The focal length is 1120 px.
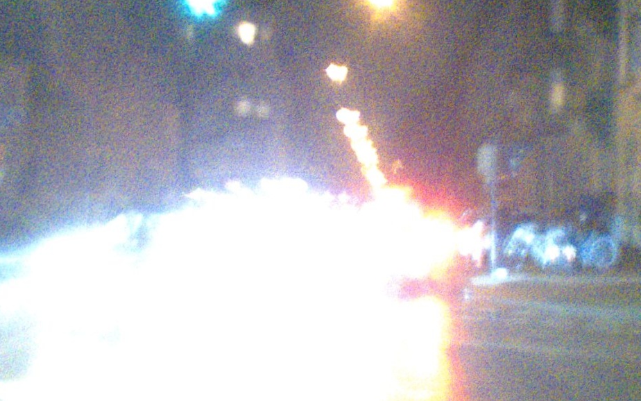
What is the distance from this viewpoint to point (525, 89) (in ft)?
209

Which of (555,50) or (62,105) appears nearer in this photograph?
(555,50)

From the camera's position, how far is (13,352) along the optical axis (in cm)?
1146

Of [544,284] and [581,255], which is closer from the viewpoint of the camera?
[544,284]

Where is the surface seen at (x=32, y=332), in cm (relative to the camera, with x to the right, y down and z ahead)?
(-335, 148, 1351)

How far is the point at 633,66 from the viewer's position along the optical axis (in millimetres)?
38404

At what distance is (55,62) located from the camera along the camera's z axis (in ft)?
202

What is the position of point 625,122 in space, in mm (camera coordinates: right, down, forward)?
(10858, -2646, 39131)

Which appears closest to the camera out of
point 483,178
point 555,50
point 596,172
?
point 483,178

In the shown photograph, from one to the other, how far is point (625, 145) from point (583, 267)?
11.9m

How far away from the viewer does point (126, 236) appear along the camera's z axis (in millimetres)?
13954

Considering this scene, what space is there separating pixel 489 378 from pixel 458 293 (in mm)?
20848

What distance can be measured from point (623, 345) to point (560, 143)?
39908 mm

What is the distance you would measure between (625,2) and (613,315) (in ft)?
79.3

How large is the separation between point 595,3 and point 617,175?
243 inches

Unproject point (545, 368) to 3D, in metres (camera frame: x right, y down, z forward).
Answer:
(2.24, 1.59, 10.97)

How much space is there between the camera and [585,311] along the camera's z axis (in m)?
18.3

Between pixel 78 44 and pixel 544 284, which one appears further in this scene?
pixel 78 44

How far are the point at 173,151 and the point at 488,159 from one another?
4753cm

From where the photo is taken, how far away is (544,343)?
13046 millimetres

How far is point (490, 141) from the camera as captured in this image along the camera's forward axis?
26.3 m

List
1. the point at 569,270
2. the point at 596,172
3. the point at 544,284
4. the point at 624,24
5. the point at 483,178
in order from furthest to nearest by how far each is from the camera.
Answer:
the point at 596,172 → the point at 624,24 → the point at 569,270 → the point at 483,178 → the point at 544,284

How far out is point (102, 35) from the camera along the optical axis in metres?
64.3
